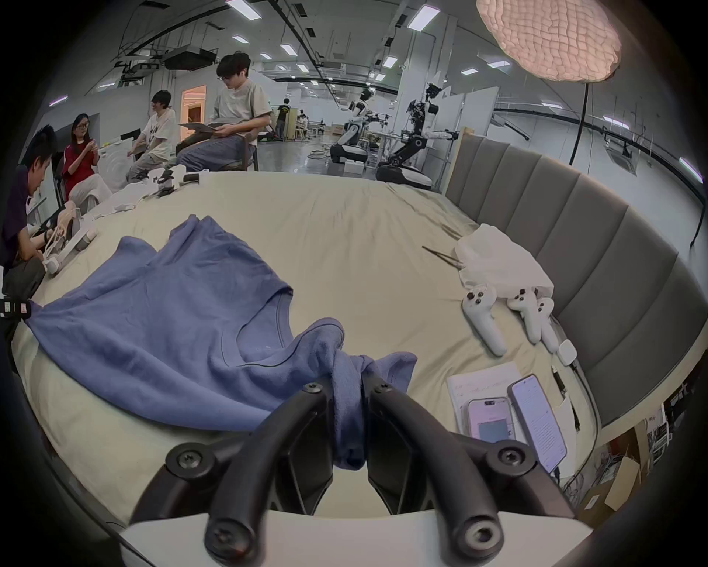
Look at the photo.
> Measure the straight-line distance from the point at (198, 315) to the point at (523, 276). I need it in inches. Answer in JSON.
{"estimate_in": 23.4}
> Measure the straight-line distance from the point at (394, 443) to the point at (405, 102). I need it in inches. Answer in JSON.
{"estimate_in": 242.1}
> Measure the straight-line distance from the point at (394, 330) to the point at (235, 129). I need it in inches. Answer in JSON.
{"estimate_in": 59.6}
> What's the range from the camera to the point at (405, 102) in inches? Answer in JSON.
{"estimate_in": 153.2}
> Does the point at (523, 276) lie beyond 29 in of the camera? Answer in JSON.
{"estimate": false}
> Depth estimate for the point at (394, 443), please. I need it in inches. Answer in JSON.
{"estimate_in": 2.4}
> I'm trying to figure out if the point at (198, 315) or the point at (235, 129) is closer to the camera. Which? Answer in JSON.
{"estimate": "point at (198, 315)"}
